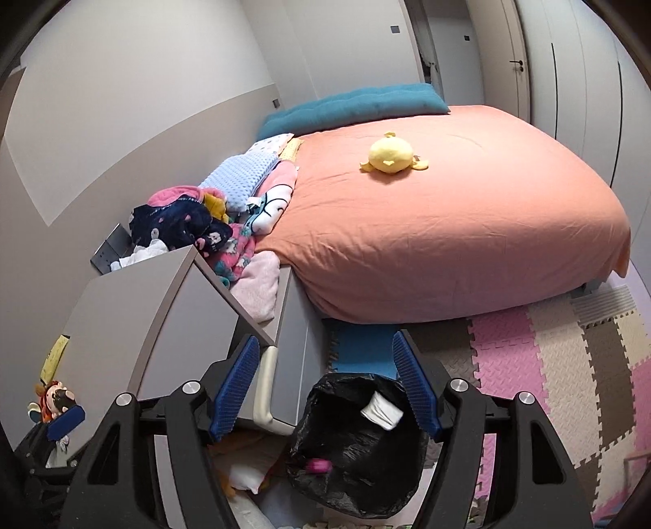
sensor-to-surface at (269, 223) distance ... 802 mm.
camera depth of the surface at (377, 230) ... 718 mm.
camera range to the surface at (189, 361) ... 321 mm.
